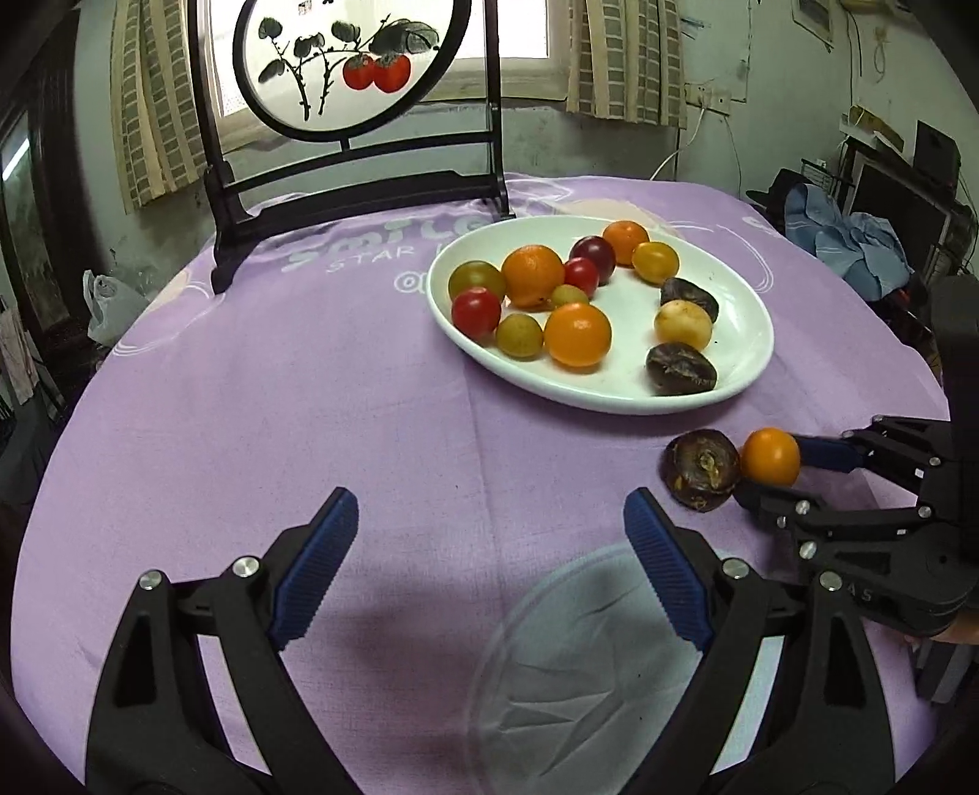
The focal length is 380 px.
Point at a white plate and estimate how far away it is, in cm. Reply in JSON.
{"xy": [739, 351], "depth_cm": 22.0}
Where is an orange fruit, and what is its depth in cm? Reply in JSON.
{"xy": [532, 271], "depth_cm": 24.2}
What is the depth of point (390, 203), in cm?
39.2
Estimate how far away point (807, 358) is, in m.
0.222
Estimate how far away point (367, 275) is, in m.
0.309
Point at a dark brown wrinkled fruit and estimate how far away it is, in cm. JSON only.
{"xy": [698, 465], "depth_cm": 15.6}
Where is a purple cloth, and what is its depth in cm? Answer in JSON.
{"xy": [226, 415], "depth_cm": 20.5}
